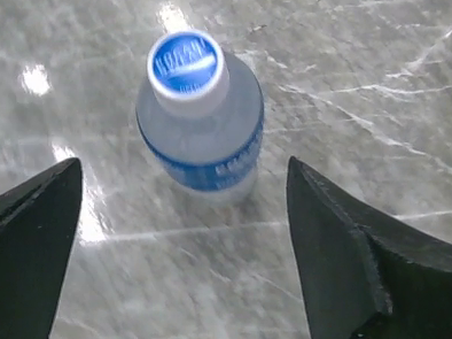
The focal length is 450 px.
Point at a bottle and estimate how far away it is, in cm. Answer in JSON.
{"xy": [201, 98], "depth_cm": 16.6}
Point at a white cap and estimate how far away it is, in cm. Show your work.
Location: (185, 64)
Opposite edges: (177, 32), (198, 116)
Span in the image = sqrt((198 - 177)**2 + (116 - 32)**2) = 87 px
Physical span ~ 3.3 cm
Distance from the camera = focal length * physical span / span in the image = 450 * 3.3 / 87 = 17.1 cm
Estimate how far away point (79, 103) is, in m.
0.388
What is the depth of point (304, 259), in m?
0.122
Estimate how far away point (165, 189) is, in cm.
36.1
